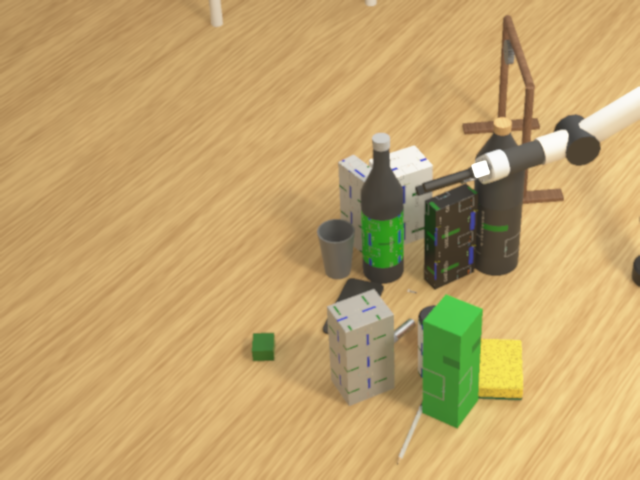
Operator: How distant is the point at <319, 184> from the bottle near <499, 211> in feet?
Robot: 1.5
Operator: how far is the point at <450, 410> from the point at <491, 275> in real life
Answer in feet.
Robot: 1.2
Operator: Estimate how far from the lens the box near <361, 347> is. Answer in feet.
Robot: 6.5
Operator: How far apart are the box near <361, 347> and the cup near <336, 247> in real space, point to point in feet?
Robot: 1.0
Operator: What's the camera depth reading for the point at <491, 275> in feet?
Robot: 7.5
Operator: How far from the camera would you say the point at <368, 314> is in feet?
Robot: 6.5
